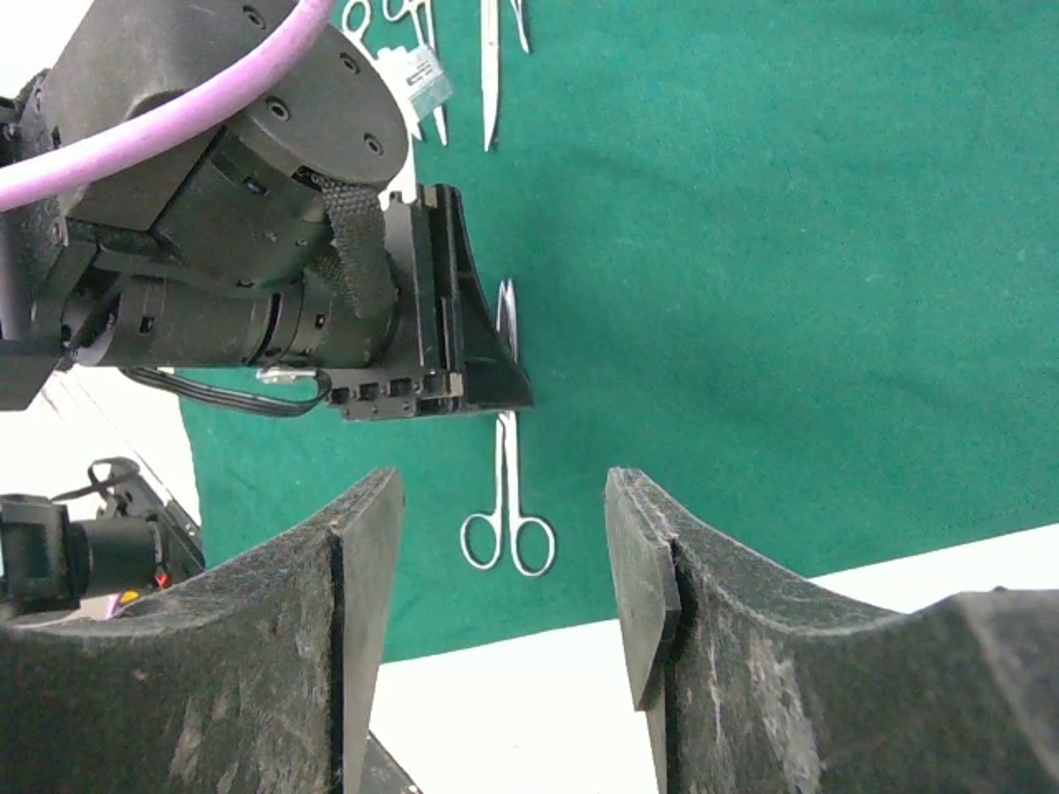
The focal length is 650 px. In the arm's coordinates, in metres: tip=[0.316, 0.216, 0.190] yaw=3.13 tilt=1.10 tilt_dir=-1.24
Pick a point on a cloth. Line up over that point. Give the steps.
Cloth: at (770, 219)
Spot straight below the gripper: (725, 476)
Offset right in the image ≈ 0.027 m
Offset up in the image ≈ 0.112 m
Image right, in the arm's axes = (cos(yaw), sin(yaw)) = (cos(3.13), sin(3.13)) = (-1.000, 0.012)
Image up, in the arm's axes = (-sin(yaw), cos(yaw)) = (-0.012, -1.000)
Move = offset right * image right + offset up * image up = 0.027 * (-1.000, 0.012) + 0.112 * (-0.012, -1.000) = (-0.028, -0.112) m
Goal = tip + move = (0.316, 0.216) + (-0.028, -0.112) = (0.288, 0.104) m
Distance to move = sqrt((-0.028)^2 + (-0.112)^2) = 0.115 m
Lined up already (within 0.02 m)? 0.115 >= 0.02, so no
